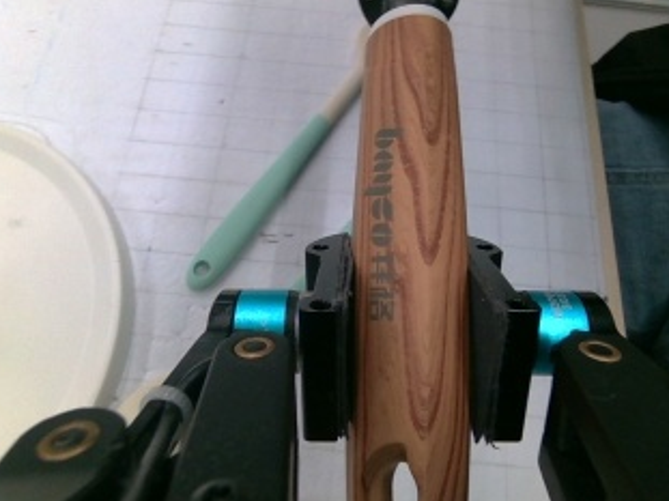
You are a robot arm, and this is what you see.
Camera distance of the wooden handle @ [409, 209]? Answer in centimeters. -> 9.3
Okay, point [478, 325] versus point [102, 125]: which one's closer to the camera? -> point [478, 325]
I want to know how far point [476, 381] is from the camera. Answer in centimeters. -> 8.4
